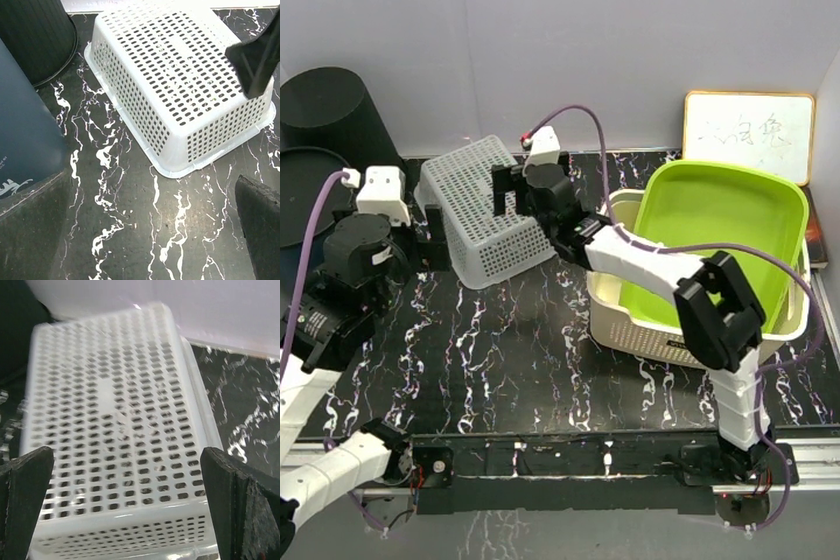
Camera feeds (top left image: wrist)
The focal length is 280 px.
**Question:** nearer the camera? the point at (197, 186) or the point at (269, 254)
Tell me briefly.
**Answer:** It's the point at (269, 254).

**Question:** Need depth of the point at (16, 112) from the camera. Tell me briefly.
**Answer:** It's about 33.1 centimeters away.

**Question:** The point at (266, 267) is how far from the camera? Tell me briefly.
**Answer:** Around 10.8 centimeters.

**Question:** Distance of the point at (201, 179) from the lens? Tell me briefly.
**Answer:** 47.2 centimeters, roughly.

